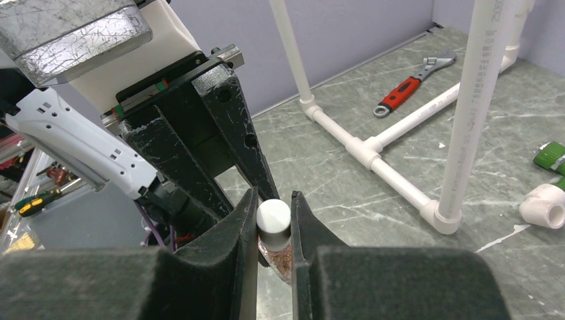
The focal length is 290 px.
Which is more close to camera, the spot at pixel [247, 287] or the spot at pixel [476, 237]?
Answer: The spot at pixel [247, 287].
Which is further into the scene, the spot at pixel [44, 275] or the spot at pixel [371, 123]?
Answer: The spot at pixel [371, 123].
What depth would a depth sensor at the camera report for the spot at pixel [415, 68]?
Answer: 68.1 centimeters.
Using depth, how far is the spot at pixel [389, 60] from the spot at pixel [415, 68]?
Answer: 7.7 centimeters.
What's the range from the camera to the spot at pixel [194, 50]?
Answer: 15.2 centimeters.
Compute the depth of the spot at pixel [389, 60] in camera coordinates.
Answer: 73.3 centimeters.
